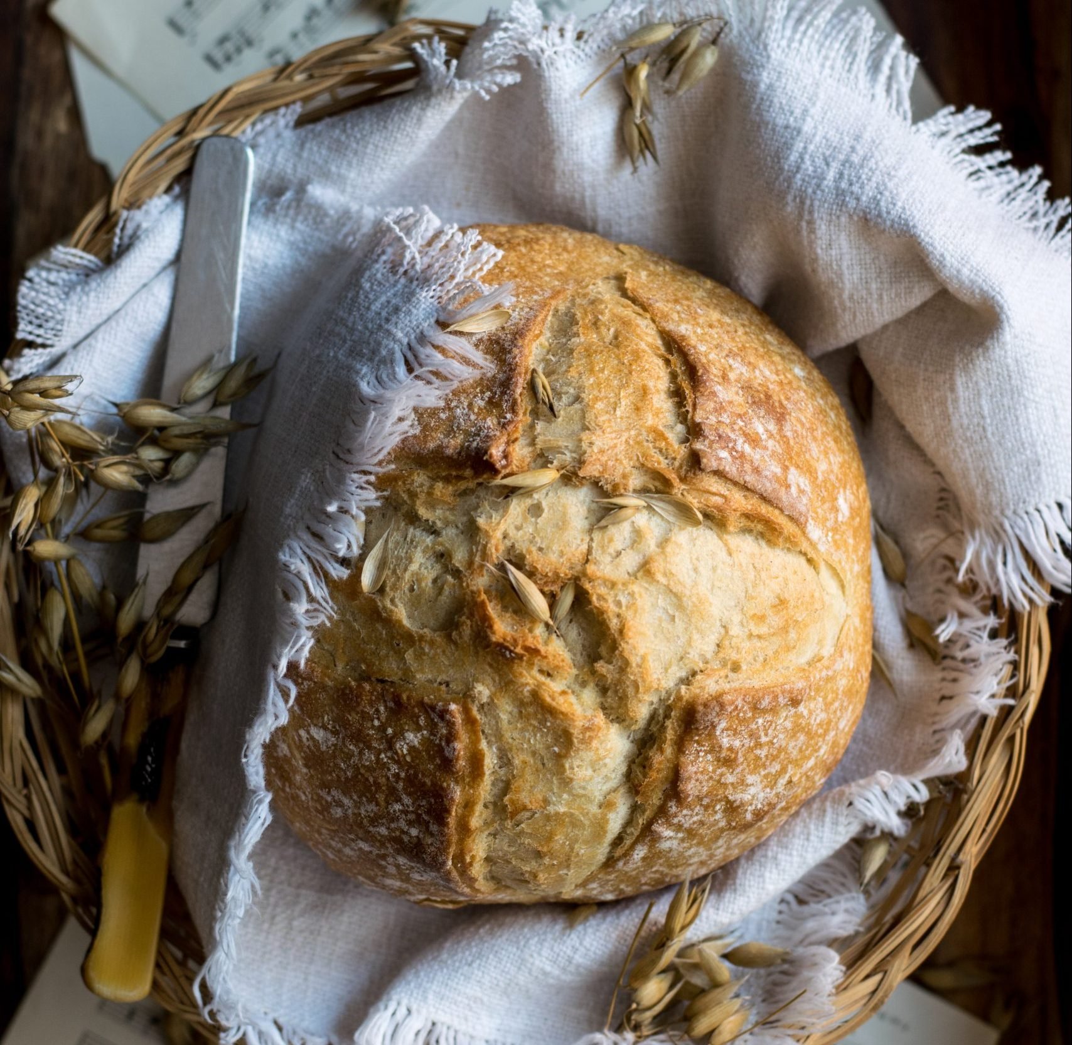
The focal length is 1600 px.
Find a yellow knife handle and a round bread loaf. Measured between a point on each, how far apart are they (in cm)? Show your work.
Yellow knife handle: pixel (136, 841), depth: about 47.1 cm
Round bread loaf: pixel (646, 622), depth: about 41.1 cm
Gap in the image plane: about 16.1 cm
Depth gap = 47.1 - 41.1 = 6.0 cm
Straight-line distance = sqrt(gap in the image plane^2 + depth gap^2) = sqrt(16.1^2 + 6.0^2) = 17.2 cm
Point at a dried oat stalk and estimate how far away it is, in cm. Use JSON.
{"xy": [673, 60], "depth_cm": 46.5}
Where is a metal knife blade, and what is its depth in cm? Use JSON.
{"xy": [198, 348], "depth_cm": 47.4}
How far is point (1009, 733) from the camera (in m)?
0.479
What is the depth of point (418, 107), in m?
0.477
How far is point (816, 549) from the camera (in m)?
0.433
